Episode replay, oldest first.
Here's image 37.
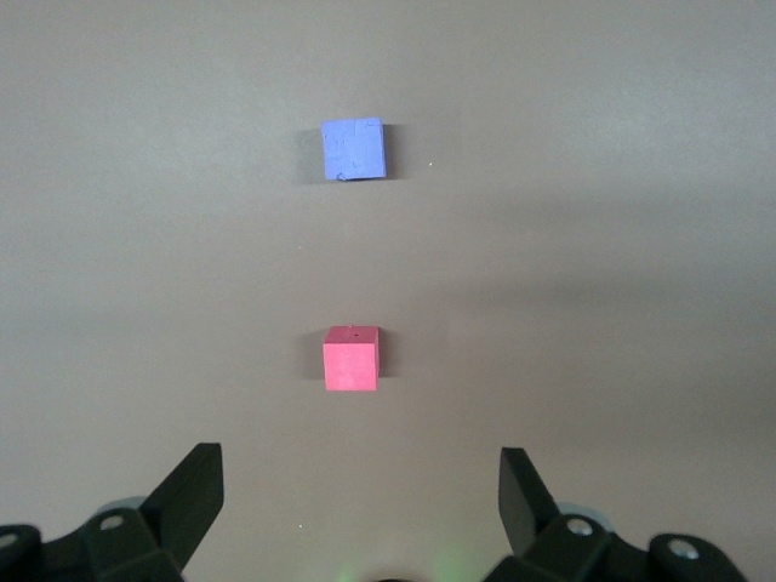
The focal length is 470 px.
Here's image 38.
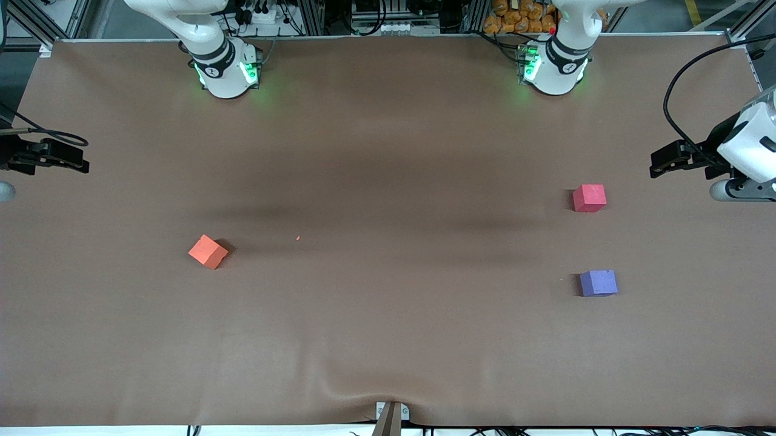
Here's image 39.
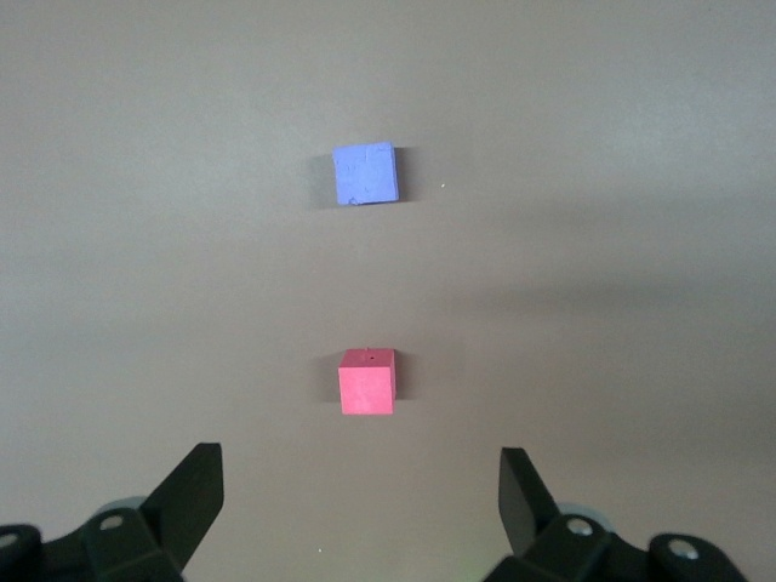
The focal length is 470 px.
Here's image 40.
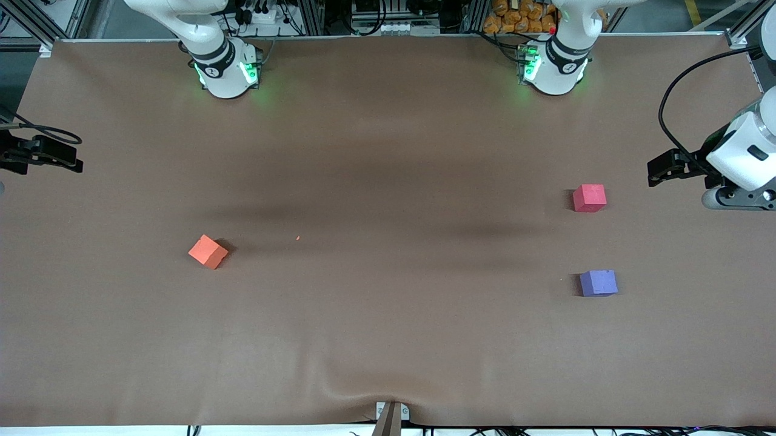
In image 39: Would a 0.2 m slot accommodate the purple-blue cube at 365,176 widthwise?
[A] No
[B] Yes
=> B
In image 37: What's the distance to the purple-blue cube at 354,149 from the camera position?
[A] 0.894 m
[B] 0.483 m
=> B
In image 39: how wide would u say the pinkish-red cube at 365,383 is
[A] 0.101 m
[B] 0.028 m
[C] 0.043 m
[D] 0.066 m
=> D
